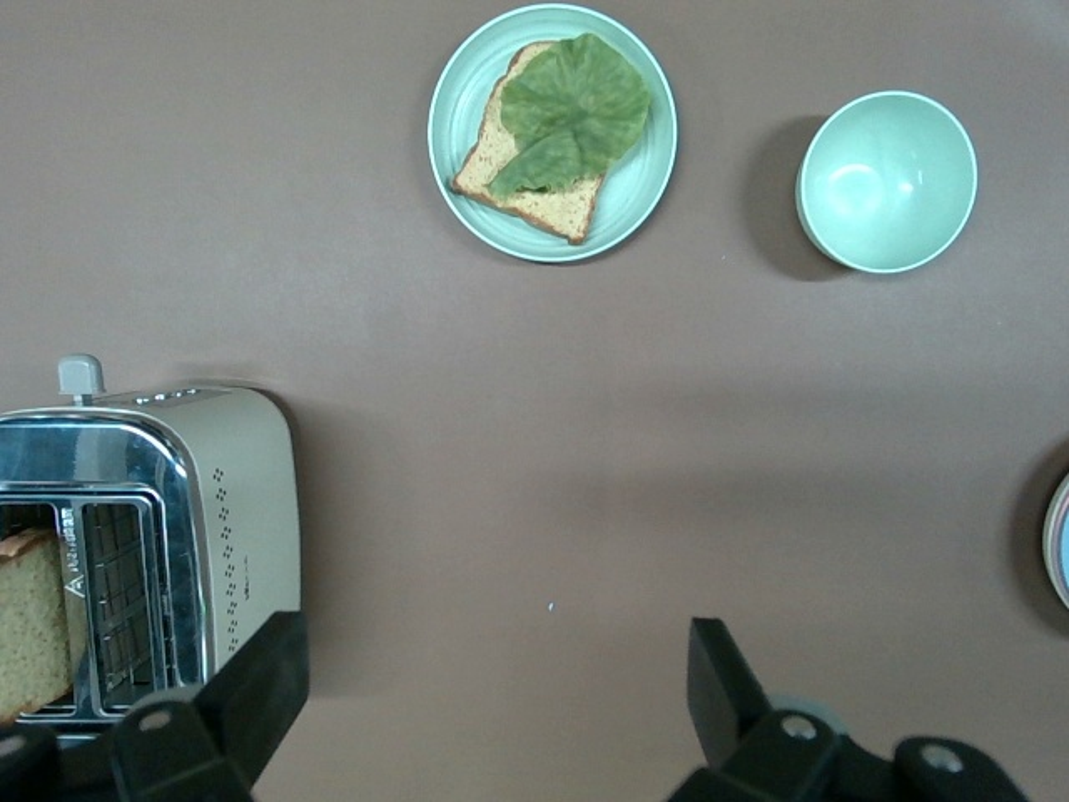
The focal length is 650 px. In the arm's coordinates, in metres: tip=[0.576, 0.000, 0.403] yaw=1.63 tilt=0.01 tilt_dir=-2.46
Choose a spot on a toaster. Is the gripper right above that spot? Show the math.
Toaster: at (164, 488)
Going straight down, the gripper lands at: (530, 441)
Error right in the picture: about -0.219 m
Error up in the picture: about -0.002 m
Picture right, in the arm's axes = (cos(yaw), sin(yaw)) = (cos(1.63), sin(1.63)) = (-0.059, 0.998)
Picture up, in the arm's axes = (-sin(yaw), cos(yaw)) = (-0.998, -0.059)
Move = error right * picture right + error up * picture up = -0.219 * (-0.059, 0.998) + (-0.002) * (-0.998, -0.059) = (0.015, -0.218) m
Target = tip + move = (0.576, 0.000) + (0.015, -0.218) = (0.591, -0.218) m
Length of the move = sqrt(0.015^2 + (-0.218)^2) = 0.219 m
Lined up (within 0.02 m)? 0.219 >= 0.02, so no
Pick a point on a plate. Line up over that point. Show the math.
Plate: at (637, 182)
Going straight down, the gripper lands at: (530, 441)
Error right in the picture: about 0.093 m
Error up in the picture: about 0.214 m
Picture right, in the arm's axes = (cos(yaw), sin(yaw)) = (cos(1.63), sin(1.63)) = (-0.059, 0.998)
Picture up, in the arm's axes = (-sin(yaw), cos(yaw)) = (-0.998, -0.059)
Move = error right * picture right + error up * picture up = 0.093 * (-0.059, 0.998) + 0.214 * (-0.998, -0.059) = (-0.219, 0.080) m
Target = tip + move = (0.576, 0.000) + (-0.219, 0.080) = (0.357, 0.080) m
Length of the move = sqrt((-0.219)^2 + 0.080^2) = 0.233 m
Lined up to begin with (within 0.02 m)? 0.233 >= 0.02, so no
